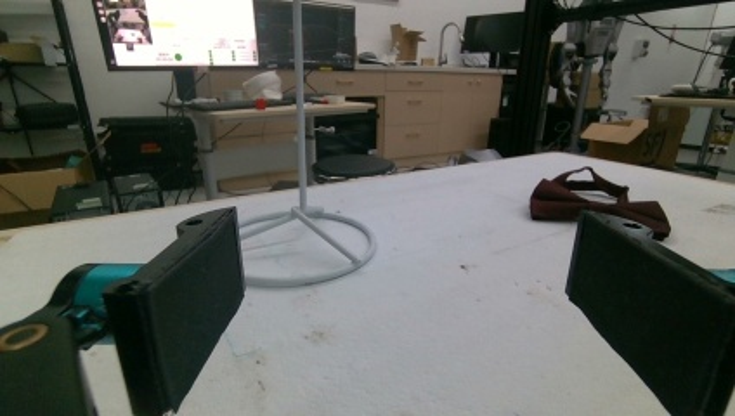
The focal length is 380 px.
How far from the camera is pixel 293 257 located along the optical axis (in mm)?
295

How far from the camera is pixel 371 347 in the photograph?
0.656 ft

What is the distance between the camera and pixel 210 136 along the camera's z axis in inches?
67.15

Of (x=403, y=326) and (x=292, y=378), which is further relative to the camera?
(x=403, y=326)

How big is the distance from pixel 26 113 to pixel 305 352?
9.591ft

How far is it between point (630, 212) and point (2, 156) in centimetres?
324.3

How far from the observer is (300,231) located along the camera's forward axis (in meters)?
0.344

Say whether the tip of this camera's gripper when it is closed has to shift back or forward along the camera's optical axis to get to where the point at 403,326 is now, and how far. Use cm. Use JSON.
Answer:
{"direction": "forward", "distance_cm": 10.2}

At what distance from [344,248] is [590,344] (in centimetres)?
17.0

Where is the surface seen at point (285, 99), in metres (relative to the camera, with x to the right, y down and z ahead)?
(-0.398, -0.522, 1.811)

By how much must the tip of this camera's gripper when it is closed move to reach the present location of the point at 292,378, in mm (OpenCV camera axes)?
(-46, 74, 65)

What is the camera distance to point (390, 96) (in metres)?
2.849

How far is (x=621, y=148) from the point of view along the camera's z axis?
2062 millimetres

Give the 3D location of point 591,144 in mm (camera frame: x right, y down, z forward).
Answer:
(1297, -366, 2164)

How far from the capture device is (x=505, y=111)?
11.190 feet

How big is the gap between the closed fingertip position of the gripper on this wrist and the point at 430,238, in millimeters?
226

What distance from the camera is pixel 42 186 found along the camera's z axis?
190.3cm

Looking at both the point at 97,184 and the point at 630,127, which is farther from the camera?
the point at 630,127

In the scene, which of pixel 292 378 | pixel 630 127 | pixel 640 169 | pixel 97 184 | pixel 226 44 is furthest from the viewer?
pixel 630 127

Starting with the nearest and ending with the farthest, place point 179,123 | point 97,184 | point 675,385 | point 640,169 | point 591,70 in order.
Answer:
point 675,385, point 640,169, point 97,184, point 179,123, point 591,70

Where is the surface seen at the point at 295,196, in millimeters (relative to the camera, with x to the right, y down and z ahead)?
(-84, -13, 439)

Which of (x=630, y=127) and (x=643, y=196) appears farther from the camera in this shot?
(x=630, y=127)

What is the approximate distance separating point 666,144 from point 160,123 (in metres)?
3.052

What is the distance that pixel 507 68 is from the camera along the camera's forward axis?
3.349 m

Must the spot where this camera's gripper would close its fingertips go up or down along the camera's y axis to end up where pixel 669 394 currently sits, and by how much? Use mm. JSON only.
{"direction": "down", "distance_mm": 25}

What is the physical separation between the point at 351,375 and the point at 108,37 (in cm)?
163.1

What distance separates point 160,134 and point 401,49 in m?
1.959
